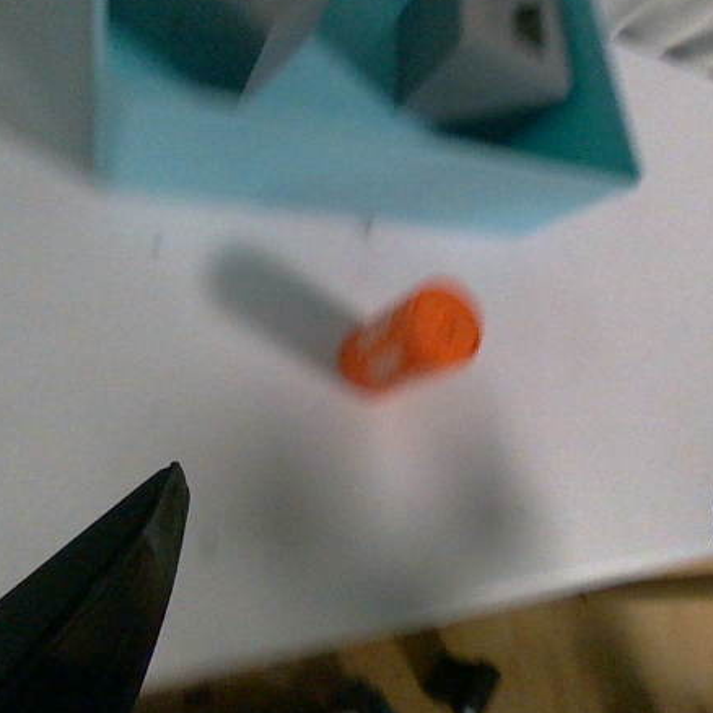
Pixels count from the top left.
1. Along the viewing direction, how far away is the orange cylinder?
Approx. 30.4 cm
2. I'm about to grab the orange cylinder. How wide is it?
Approx. 3.9 cm
